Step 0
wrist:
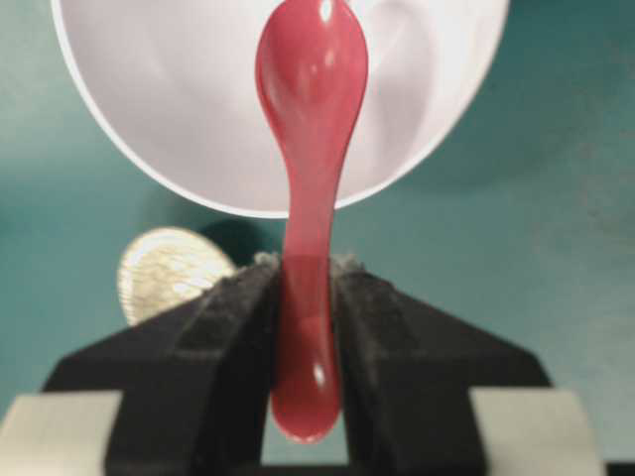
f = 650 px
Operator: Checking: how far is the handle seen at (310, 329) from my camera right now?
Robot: around 154 mm
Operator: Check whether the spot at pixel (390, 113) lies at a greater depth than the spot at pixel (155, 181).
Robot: no
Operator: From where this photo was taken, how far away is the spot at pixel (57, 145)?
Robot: around 324 mm
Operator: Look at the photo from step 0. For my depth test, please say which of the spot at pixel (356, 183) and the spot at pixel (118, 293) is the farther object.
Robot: the spot at pixel (118, 293)
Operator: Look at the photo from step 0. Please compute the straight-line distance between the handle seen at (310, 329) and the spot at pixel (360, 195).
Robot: around 76 mm
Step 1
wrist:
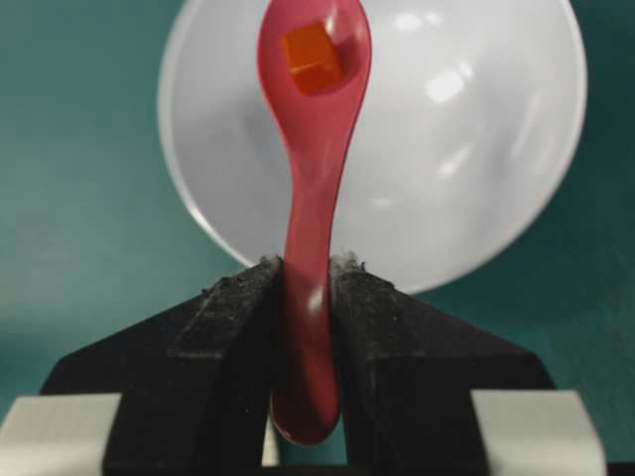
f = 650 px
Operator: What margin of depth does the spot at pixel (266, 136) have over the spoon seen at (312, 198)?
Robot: around 129 mm
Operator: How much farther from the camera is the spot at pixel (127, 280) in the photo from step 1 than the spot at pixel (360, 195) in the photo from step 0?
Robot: 101 mm
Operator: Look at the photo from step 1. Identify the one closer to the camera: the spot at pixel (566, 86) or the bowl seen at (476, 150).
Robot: the spot at pixel (566, 86)
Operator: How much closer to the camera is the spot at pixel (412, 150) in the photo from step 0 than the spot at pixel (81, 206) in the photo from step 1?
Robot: 118 mm
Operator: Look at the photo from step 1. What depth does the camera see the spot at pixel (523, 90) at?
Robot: around 239 mm
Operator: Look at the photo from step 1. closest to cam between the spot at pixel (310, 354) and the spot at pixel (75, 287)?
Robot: the spot at pixel (310, 354)
